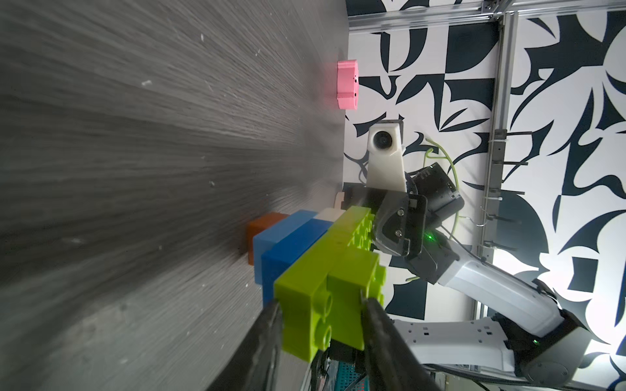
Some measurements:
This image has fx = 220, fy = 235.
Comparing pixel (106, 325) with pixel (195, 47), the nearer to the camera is pixel (106, 325).
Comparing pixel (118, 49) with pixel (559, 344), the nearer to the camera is pixel (118, 49).
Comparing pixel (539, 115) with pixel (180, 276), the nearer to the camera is pixel (180, 276).
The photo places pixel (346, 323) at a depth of 3.6 inches.
